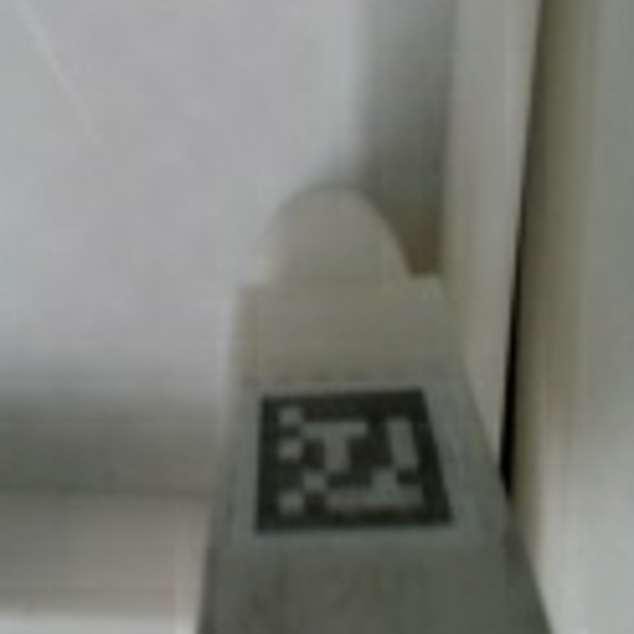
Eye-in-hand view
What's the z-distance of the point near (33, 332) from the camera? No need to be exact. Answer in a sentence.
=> The point near (33, 332) sits about 0.15 m away.
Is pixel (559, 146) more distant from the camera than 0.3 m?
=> No.
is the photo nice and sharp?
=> no, it's pretty blurry and low resolution.
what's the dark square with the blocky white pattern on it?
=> a fiducial marker tag
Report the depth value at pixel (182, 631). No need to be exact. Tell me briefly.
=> 0.13 m.
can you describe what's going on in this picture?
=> it's a blurry close-up of a pale, mostly off-white and grey scene. a light-coloured piece with a rounded end sticks up from the bottom, with a square patterned marker on it. there are plain pale surfaces around it and a narrow dark gap on the right.
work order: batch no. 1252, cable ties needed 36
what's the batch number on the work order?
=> 1252
